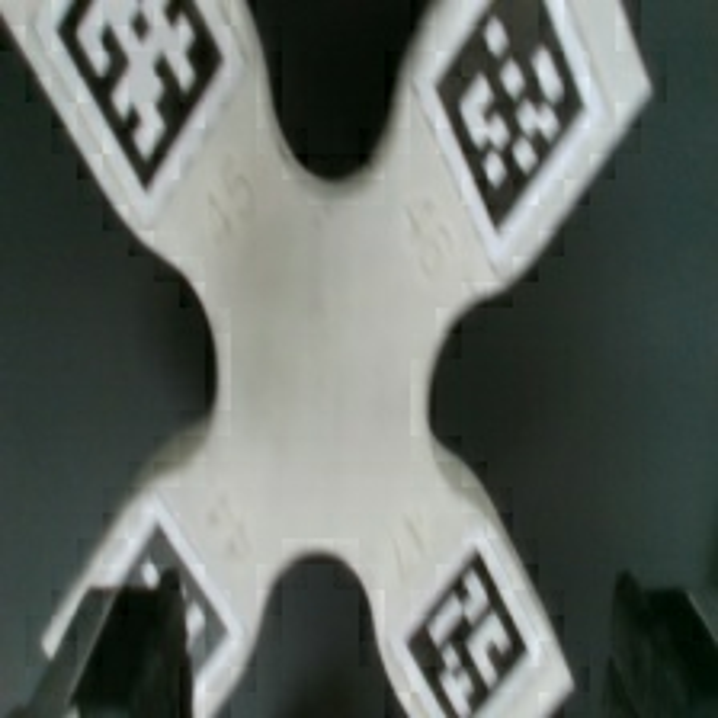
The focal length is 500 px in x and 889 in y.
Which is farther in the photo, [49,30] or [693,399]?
[693,399]

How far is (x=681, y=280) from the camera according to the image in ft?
0.446

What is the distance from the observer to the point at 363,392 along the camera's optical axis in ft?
0.322

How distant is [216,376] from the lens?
13.4 centimetres

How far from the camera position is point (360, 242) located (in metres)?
0.093

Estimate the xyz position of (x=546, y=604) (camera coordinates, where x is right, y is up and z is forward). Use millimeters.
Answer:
(55, -43, 153)

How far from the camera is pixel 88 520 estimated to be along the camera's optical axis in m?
0.139

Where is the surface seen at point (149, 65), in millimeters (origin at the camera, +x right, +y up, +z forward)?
(-35, 26, 83)

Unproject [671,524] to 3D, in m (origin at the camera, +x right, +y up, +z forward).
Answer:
(0.091, -0.028, 0.150)

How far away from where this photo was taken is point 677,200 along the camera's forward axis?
0.132 metres

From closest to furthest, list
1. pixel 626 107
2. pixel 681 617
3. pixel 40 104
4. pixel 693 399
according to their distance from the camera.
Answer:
pixel 681 617 < pixel 626 107 < pixel 40 104 < pixel 693 399

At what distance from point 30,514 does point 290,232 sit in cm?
9.9

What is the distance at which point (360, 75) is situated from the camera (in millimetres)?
121

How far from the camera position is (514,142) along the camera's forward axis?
9.3cm

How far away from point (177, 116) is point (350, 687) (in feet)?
0.342

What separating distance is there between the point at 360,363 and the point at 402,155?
0.023 m

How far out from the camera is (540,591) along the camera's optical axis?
0.152 m

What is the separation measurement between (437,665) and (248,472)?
0.153 feet

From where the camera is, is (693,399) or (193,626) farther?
(693,399)

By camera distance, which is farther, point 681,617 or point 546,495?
point 546,495

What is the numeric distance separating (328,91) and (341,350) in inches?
1.72

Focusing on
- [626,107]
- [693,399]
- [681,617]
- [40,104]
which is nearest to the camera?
[681,617]
